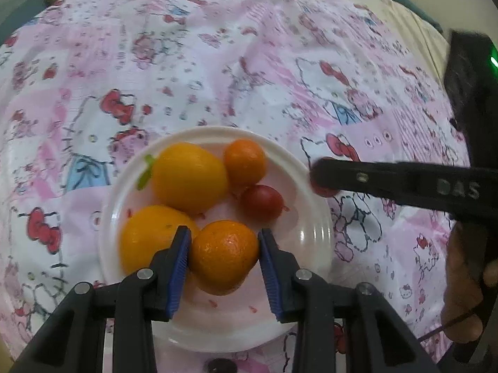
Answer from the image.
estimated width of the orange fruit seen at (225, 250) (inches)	1.3
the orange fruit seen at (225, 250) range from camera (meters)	0.099
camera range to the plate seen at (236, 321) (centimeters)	14.4
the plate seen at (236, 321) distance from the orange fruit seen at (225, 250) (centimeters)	9.1
